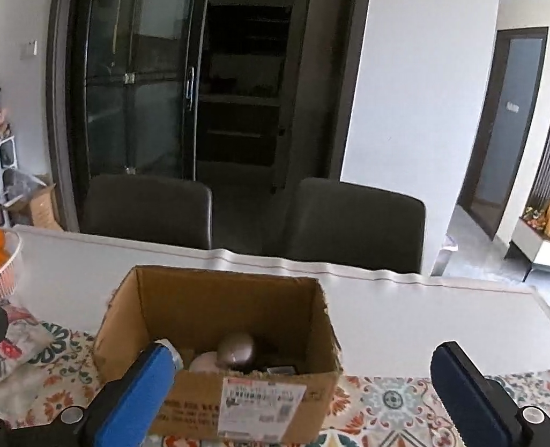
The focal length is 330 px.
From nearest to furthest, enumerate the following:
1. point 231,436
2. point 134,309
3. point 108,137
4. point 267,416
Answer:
point 267,416 → point 231,436 → point 134,309 → point 108,137

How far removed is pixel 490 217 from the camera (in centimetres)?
297.4

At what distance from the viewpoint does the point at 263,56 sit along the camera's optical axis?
3.008 meters

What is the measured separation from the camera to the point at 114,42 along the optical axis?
4.419 ft

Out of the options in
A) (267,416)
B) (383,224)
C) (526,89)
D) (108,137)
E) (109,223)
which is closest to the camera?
(267,416)

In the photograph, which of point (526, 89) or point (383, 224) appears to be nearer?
point (383, 224)

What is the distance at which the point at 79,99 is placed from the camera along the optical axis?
1475mm

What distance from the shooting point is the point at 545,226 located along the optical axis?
1928mm

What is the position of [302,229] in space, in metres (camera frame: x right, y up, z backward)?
(0.072, -0.015, -0.860)

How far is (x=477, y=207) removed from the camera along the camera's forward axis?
3.275 m

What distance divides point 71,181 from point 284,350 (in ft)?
5.846

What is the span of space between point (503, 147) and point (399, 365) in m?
3.530

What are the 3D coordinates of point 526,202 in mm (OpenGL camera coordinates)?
(2044, 220, -2142)

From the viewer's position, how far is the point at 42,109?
4.601 ft

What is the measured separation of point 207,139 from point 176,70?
1.921 m

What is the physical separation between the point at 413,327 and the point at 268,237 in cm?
142.3

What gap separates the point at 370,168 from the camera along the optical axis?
1.433m

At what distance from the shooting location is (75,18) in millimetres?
1267

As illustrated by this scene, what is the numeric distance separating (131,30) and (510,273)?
3.024 metres

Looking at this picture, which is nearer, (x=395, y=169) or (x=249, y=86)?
(x=395, y=169)

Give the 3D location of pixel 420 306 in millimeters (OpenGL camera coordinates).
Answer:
(282, -160, -586)

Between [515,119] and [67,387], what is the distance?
3.979 metres
